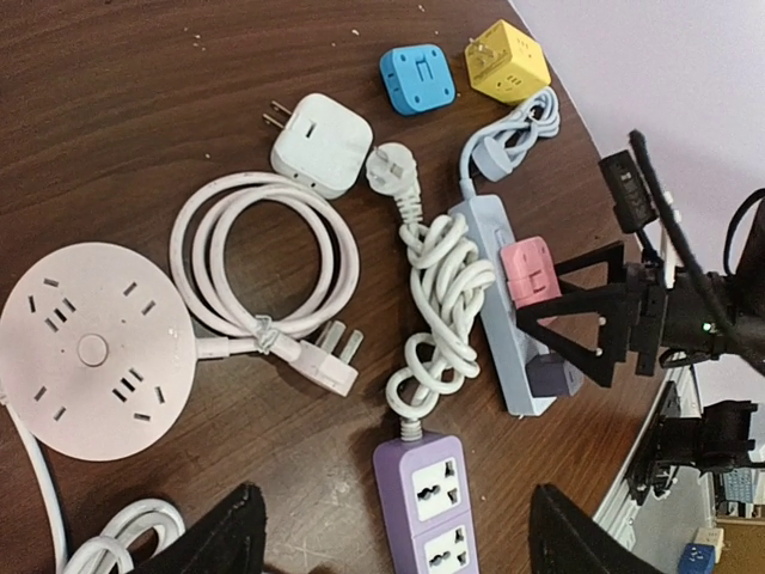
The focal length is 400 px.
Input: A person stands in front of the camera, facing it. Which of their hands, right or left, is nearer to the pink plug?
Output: Left
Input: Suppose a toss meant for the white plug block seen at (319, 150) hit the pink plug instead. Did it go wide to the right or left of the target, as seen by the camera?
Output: Right
